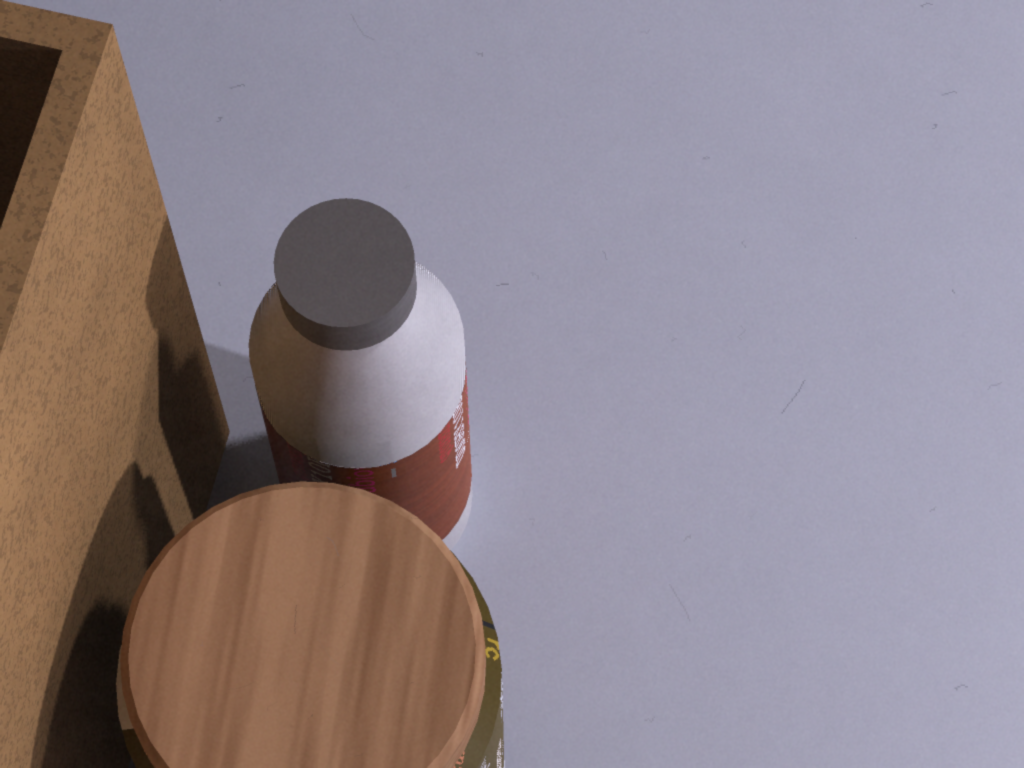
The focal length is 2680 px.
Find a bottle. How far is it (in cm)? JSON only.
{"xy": [364, 365], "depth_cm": 58.3}
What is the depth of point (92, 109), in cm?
50.9
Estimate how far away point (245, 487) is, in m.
0.708
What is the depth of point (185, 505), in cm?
67.8
